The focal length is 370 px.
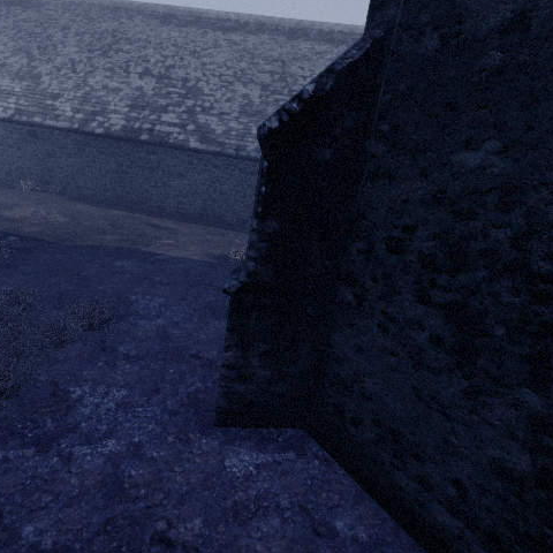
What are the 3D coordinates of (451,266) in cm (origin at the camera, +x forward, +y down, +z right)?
(340, -8, 162)

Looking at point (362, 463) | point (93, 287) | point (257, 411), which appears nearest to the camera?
point (362, 463)

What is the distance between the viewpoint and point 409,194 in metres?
3.65

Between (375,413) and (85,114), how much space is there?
17.6 meters

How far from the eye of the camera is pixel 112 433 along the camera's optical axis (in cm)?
500

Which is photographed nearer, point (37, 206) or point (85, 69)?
point (37, 206)

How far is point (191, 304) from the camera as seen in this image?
28.7ft

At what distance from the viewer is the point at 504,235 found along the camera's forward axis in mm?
3023

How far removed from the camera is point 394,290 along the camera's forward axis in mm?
3922

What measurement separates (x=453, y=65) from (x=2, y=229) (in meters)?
13.3

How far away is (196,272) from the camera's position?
10624mm

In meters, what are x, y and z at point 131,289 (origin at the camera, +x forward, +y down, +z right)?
(9.09, 0.34, -3.55)

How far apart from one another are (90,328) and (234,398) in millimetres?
3795

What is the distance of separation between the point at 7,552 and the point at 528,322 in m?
5.24

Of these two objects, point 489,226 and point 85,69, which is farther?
point 85,69

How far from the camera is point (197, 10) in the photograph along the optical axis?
19.4m

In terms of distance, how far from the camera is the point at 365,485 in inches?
182

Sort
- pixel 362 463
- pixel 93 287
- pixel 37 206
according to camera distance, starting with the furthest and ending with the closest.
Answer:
pixel 37 206 > pixel 93 287 > pixel 362 463

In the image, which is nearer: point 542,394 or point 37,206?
point 542,394

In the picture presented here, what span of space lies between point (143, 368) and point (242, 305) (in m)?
2.84

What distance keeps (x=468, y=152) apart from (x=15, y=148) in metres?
19.9

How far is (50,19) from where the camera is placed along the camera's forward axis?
1965 centimetres

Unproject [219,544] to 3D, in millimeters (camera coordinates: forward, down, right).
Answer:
(3838, 2851, -605)
